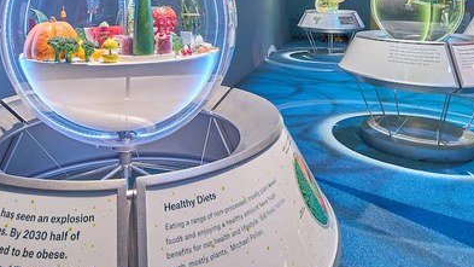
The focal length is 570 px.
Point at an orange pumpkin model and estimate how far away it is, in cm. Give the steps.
Location: (44, 38)
Edges: (24, 50), (72, 28)
Size in the image = √((72 − 24)² + (50 − 28)²) = 53 px
Physical size ≈ 12.3 cm
Distance from the camera = focal length × physical size / size in the image = 570 × 12.3 / 53 = 132.3 cm
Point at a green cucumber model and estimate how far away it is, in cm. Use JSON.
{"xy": [142, 17], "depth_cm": 138.0}
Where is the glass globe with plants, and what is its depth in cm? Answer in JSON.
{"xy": [117, 25], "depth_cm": 148.1}
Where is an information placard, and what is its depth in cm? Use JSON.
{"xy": [230, 265], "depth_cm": 104.2}
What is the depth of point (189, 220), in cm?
103.6
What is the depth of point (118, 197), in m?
1.020
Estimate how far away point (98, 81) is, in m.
1.293
